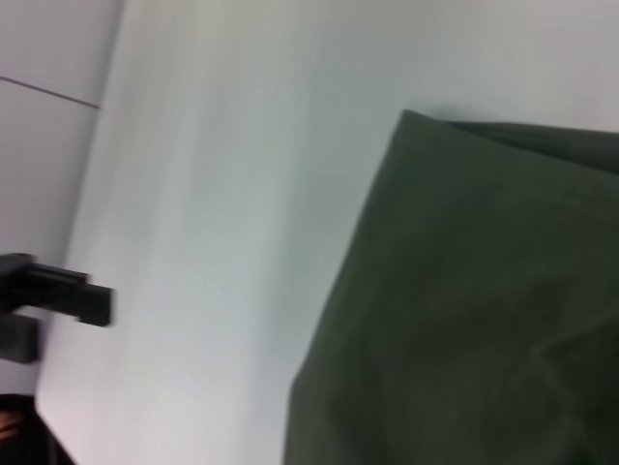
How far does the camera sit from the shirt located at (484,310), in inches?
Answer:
10.9 in
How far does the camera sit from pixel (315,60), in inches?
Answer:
16.9 in
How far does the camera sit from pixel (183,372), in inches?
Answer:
19.6 in
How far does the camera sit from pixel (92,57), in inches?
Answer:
31.4 in
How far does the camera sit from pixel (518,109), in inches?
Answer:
11.5 in
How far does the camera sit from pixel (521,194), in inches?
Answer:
10.9 in
